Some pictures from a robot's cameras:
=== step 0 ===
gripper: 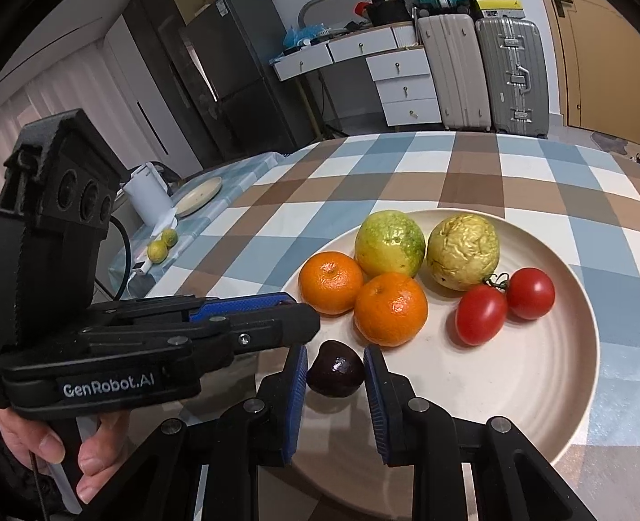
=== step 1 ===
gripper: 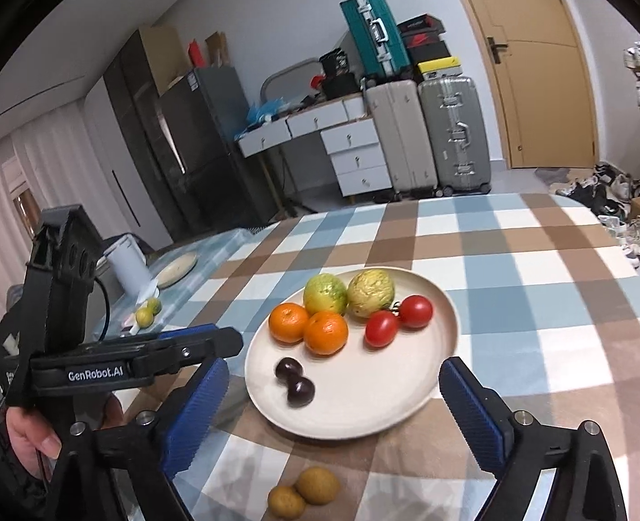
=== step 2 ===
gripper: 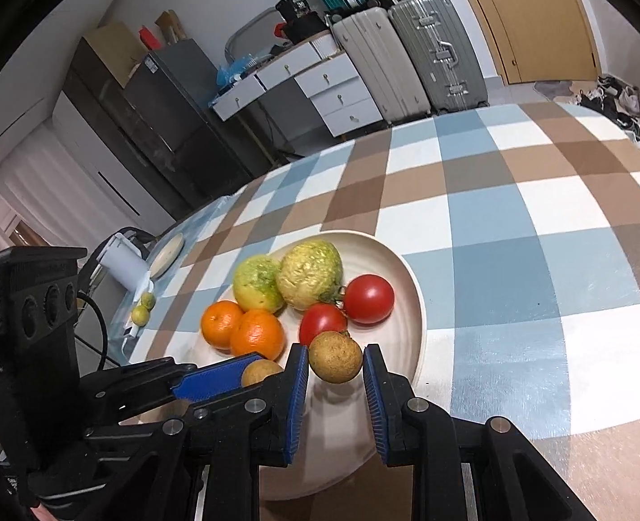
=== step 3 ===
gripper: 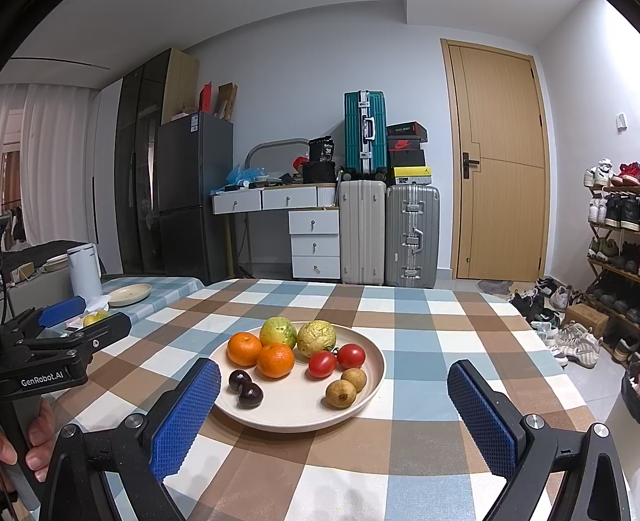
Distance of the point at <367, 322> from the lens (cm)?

Roughly 43.6 cm.

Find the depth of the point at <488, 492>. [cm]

Roughly 12.0 cm.

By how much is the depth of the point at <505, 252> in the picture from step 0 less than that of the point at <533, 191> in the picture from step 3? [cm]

179.6 cm.

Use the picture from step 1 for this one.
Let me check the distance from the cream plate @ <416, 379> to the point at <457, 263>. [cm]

Roughly 17.5 cm.

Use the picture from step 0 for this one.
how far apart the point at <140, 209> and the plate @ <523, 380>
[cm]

Roughly 121.5 cm.

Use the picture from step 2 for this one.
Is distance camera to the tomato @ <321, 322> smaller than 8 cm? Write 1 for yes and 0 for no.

0

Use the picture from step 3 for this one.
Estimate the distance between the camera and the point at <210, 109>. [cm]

Roughly 244.0 cm.

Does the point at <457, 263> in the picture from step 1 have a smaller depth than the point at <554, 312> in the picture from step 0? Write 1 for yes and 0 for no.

0

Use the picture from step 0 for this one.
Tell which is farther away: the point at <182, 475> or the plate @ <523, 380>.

The plate @ <523, 380>.

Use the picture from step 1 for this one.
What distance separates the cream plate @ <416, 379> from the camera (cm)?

Roughly 19.7 cm.

